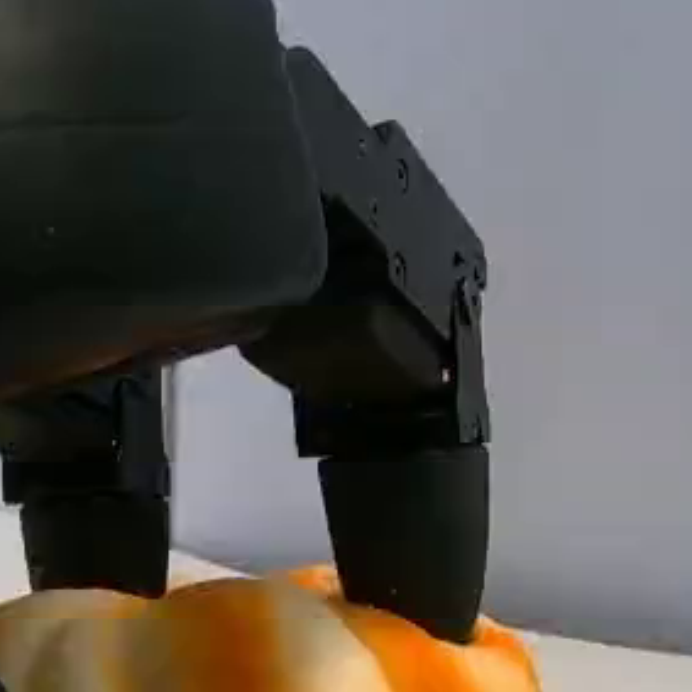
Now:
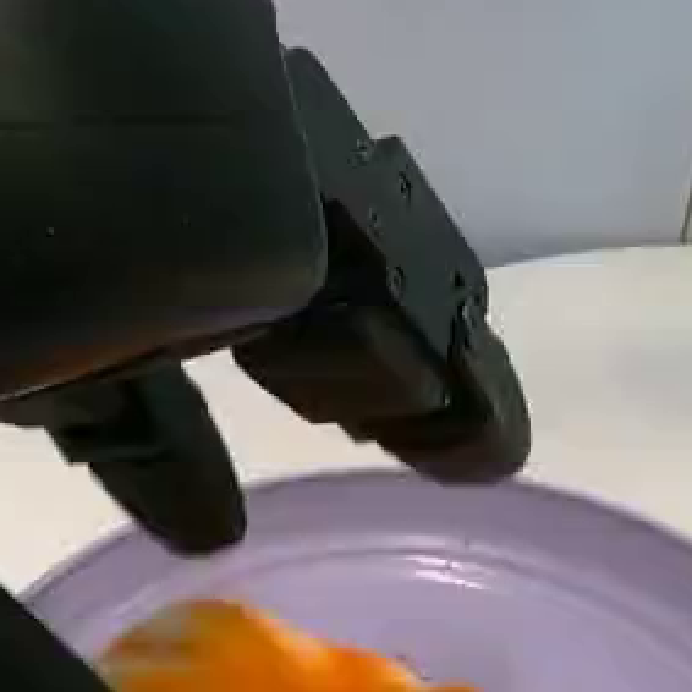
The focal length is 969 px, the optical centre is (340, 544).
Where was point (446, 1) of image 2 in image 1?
out of view
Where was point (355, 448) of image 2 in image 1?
out of view
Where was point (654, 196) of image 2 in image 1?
out of view
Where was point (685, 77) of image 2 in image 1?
out of view
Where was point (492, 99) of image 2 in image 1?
out of view
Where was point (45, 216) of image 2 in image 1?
on the gripper
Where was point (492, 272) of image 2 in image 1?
out of view
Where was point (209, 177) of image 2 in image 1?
on the gripper
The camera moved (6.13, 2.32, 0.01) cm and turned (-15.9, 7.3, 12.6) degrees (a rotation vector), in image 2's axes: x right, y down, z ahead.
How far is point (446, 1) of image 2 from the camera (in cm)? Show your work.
In image 1: out of view, so can't triangulate
Depth by eye ~ 40.1 cm
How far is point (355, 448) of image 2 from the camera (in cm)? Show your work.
In image 1: out of view, so can't triangulate
Depth by eye ~ 33.8 cm
